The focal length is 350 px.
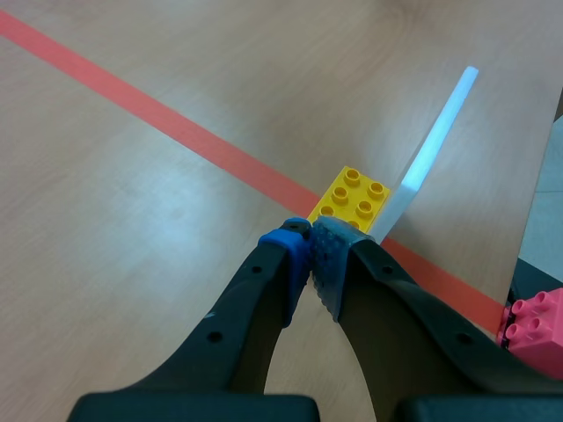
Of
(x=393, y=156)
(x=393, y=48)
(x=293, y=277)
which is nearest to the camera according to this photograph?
(x=293, y=277)

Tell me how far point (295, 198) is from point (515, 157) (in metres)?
0.181

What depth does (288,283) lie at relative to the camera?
0.108 metres

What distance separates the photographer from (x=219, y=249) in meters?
0.197

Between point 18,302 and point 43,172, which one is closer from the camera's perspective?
point 18,302

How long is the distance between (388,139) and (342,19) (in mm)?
149

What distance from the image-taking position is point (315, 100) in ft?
0.874

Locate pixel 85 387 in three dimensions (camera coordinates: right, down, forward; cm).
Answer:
(-9.1, 7.8, 15.7)

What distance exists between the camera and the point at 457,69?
31.2 centimetres

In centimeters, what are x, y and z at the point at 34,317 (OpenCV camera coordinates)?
(-12.2, 4.9, 16.7)

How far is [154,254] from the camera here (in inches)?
7.48

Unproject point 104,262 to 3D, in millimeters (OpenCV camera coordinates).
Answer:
(-97, 24, 185)

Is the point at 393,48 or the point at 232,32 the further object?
the point at 393,48

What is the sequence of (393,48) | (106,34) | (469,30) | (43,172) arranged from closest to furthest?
(43,172) < (106,34) < (393,48) < (469,30)

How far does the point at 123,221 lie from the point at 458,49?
0.333 meters

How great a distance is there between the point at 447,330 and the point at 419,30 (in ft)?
1.158

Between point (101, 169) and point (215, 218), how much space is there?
78mm

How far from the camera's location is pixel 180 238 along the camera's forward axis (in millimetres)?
197

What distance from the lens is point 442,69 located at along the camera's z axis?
0.310 metres

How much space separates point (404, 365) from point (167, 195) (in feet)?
0.557

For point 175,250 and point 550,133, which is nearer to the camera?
point 175,250

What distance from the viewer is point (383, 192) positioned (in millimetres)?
220

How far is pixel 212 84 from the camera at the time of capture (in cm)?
25.9
